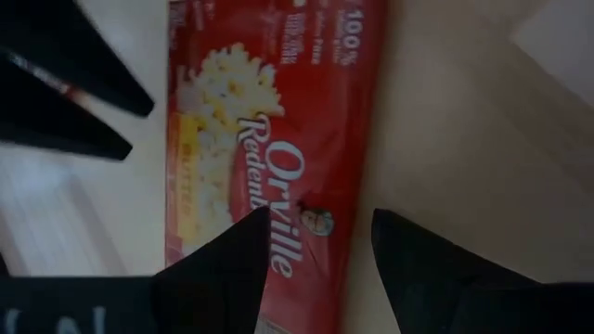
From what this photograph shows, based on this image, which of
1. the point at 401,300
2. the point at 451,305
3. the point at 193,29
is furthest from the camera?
the point at 193,29

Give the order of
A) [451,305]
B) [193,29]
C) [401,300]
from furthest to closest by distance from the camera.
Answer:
[193,29] > [401,300] > [451,305]

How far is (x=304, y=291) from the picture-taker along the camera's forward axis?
0.359 feet

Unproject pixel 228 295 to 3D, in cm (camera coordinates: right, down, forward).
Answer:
(-1.4, 2.4, 5.8)

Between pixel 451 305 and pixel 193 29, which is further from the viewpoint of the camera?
pixel 193 29

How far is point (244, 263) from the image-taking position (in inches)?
2.72

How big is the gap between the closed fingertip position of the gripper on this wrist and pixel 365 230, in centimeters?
1.5

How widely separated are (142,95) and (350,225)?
0.313 ft

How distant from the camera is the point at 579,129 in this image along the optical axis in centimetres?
6.6

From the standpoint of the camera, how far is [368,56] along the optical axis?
0.086 metres

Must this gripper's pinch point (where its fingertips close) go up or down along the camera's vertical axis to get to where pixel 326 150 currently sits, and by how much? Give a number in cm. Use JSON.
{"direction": "up", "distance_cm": 2.5}

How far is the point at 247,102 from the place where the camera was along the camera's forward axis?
110mm

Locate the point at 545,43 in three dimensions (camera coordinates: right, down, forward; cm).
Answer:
(5.5, -2.9, 6.7)

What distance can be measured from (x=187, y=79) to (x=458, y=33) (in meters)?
0.100

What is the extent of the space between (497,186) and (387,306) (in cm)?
5.3

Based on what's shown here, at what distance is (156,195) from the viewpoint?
0.176 meters

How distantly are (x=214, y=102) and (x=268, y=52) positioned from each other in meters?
0.031

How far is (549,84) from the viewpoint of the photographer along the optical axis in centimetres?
6.8

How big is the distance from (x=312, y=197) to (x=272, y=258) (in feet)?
0.100

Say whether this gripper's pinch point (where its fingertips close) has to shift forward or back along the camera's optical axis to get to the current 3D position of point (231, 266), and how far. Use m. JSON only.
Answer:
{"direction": "back", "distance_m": 0.046}

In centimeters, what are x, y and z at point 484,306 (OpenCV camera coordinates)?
(3.3, 2.4, 5.2)

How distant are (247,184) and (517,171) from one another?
0.085m

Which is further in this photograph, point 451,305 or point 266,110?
point 266,110

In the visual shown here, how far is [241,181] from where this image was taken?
117 mm

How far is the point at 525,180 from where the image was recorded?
0.240 feet

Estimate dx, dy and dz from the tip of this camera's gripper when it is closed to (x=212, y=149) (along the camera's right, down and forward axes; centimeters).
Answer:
(-4.6, -2.7, 1.3)

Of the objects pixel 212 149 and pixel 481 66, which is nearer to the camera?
pixel 481 66
